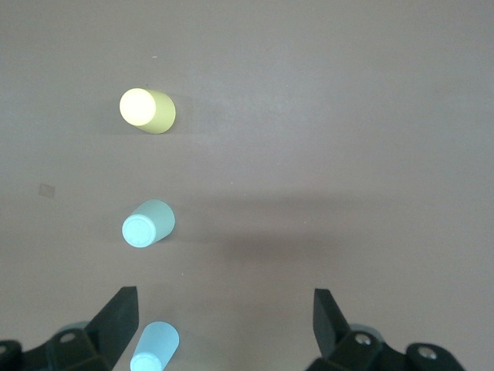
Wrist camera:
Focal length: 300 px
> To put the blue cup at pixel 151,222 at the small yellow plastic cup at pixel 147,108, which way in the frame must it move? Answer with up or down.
up
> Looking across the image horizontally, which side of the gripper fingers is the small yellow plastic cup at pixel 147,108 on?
left
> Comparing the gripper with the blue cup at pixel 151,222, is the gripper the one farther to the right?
yes
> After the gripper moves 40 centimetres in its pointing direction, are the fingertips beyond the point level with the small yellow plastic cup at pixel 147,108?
yes
